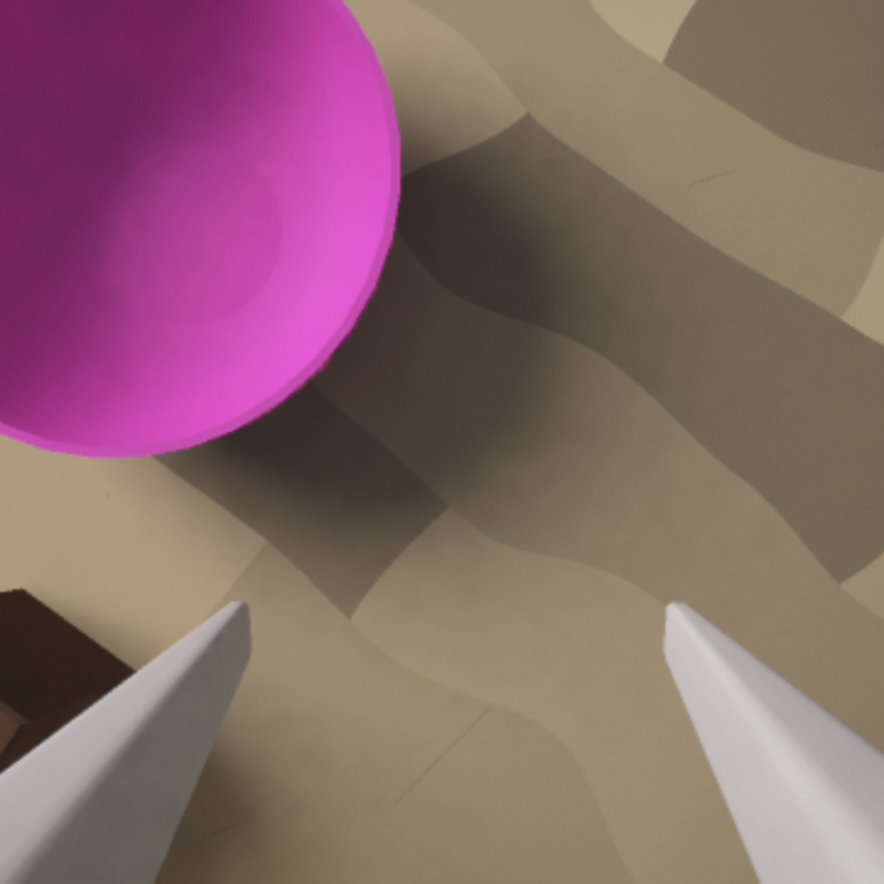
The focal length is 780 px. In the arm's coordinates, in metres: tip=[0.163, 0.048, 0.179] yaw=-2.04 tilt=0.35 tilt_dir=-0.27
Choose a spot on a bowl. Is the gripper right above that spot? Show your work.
Bowl: pixel (126, 209)
Going straight down, the gripper lands at: (485, 567)
Gap right in the picture ≈ -0.128 m
Gap up in the picture ≈ 0.127 m
Picture right, in the arm's axes = (cos(yaw), sin(yaw)) = (cos(-2.04), sin(-2.04)) = (-0.452, -0.892)
Picture up, in the arm's axes = (-sin(yaw), cos(yaw)) = (0.892, -0.452)
Move = gap right × picture right + gap up × picture up = -0.128 × (-0.452, -0.892) + 0.127 × (0.892, -0.452) = (0.171, 0.057) m
Target = tip + move = (0.163, 0.048) + (0.171, 0.057) = (0.334, 0.105) m
Distance to move = √(0.171² + 0.057²) = 0.180 m
Lined up (within 0.02 m)? 0.180 ≥ 0.02, so no
